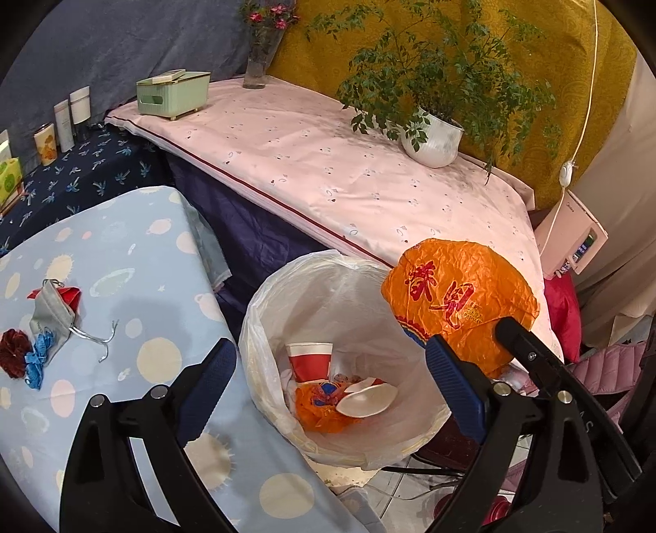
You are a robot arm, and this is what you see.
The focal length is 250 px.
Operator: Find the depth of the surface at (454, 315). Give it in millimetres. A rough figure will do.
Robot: around 168 millimetres
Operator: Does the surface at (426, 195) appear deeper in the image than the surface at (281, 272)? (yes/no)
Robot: yes
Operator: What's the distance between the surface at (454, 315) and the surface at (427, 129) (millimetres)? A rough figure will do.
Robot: around 524 millimetres
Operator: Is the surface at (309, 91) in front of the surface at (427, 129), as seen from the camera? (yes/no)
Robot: no
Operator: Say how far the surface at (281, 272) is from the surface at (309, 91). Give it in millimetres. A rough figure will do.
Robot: around 959 millimetres
